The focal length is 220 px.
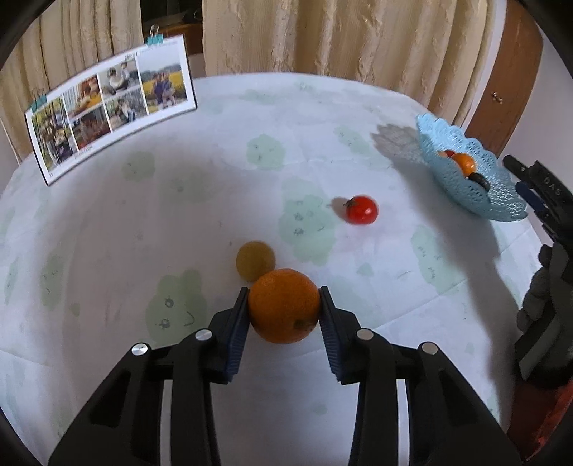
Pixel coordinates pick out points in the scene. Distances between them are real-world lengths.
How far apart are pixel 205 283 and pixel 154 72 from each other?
0.332 meters

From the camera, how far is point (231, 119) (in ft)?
0.915

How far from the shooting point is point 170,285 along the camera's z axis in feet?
0.458

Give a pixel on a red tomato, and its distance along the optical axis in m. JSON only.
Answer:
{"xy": [362, 210], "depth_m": 0.173}

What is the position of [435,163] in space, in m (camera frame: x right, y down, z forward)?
(0.178, -0.086, 0.204)

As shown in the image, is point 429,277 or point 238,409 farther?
point 429,277

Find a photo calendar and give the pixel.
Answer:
(107, 114)

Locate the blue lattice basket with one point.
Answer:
(476, 186)

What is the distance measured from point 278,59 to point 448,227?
0.578m

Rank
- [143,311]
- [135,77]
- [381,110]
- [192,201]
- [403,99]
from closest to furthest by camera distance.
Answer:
[143,311] < [192,201] < [135,77] < [381,110] < [403,99]

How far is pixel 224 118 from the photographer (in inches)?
11.08

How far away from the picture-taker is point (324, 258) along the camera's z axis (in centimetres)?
16.4

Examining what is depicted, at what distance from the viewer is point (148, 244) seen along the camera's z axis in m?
0.157

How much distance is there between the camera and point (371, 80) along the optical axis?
2.184 ft

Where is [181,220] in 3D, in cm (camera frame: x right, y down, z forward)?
(-8.7, -1.4, 17.3)

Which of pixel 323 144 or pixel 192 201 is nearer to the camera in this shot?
pixel 192 201

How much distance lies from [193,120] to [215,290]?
10.46 inches

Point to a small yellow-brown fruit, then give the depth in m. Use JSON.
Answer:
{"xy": [255, 260], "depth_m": 0.138}

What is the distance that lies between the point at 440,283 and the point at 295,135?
237mm

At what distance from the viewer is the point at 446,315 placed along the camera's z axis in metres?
0.141

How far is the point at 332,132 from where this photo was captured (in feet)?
0.912
